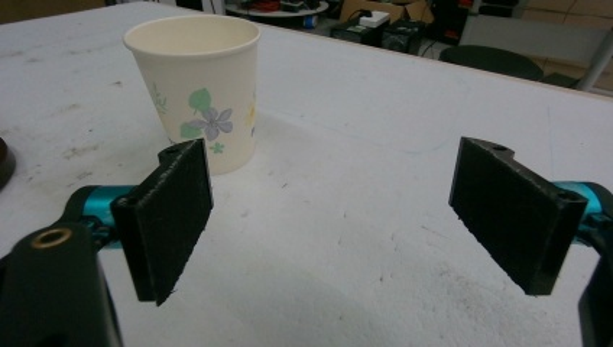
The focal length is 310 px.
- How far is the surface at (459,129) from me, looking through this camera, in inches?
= 9.8
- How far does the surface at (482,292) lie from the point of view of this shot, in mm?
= 142
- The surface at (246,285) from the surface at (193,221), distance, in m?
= 0.062
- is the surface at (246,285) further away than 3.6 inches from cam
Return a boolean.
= True
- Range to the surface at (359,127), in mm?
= 248
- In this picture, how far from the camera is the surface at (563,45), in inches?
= 54.3
